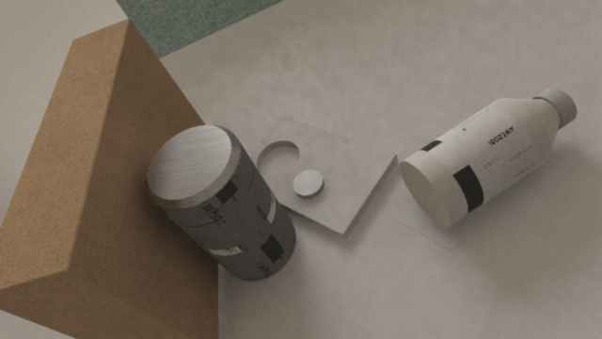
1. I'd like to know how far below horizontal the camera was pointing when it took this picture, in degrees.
about 49 deg
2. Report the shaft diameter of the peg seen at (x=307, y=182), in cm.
about 3 cm
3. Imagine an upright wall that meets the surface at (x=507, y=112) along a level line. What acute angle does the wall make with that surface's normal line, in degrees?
about 4 deg
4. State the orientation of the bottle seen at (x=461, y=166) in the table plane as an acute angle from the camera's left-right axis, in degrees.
about 28 deg
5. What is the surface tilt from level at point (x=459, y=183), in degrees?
about 42 deg
